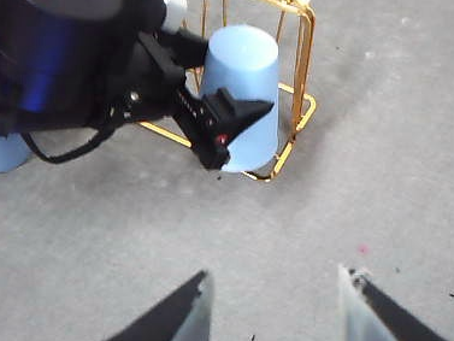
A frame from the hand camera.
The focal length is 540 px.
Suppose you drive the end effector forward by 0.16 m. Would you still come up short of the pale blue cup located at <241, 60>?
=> yes
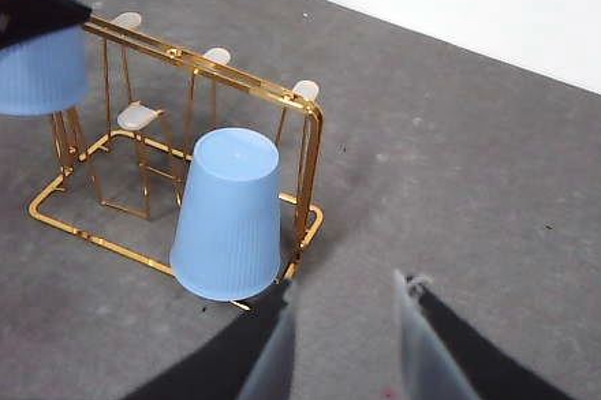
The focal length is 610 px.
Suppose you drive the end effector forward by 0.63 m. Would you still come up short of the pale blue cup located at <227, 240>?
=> no
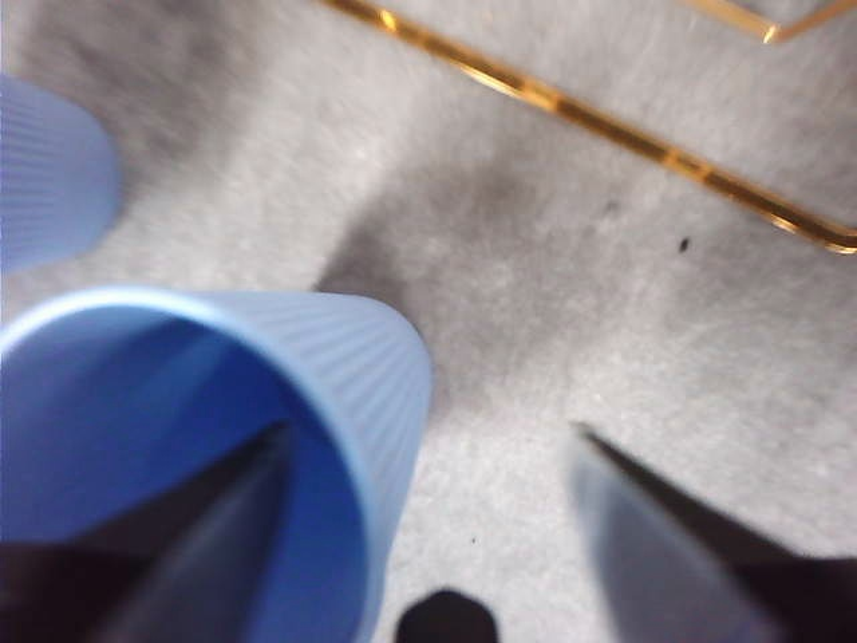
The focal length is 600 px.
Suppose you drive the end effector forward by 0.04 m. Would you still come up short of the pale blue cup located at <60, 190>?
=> yes
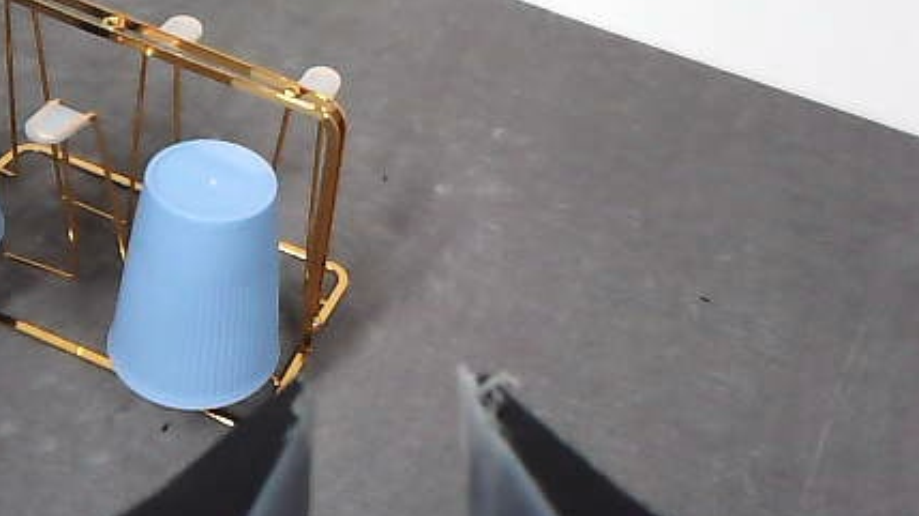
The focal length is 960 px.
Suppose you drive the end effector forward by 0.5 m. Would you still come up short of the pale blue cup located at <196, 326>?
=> no
